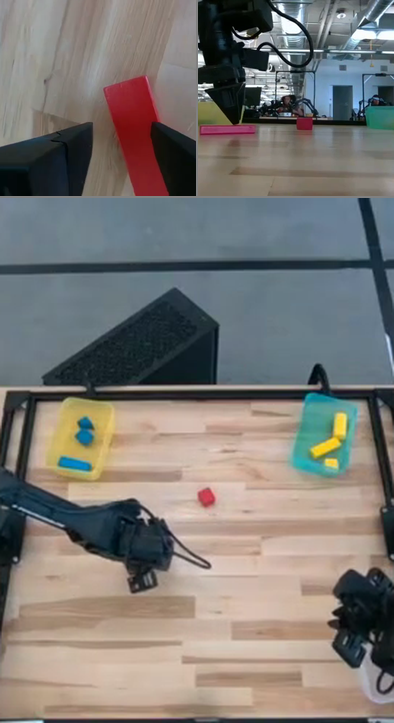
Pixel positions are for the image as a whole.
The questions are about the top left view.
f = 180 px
Determine the displacement, expressed in the gripper frame, that brings the fingertips to the long flat red bar at pixel (136, 130). Answer in cm. Reply in plain English.
The fingertips will meet the long flat red bar at pixel (136, 130) after a gripper-frame move of 1.0 centimeters to the right, 0.1 centimeters down and 0.2 centimeters forward.

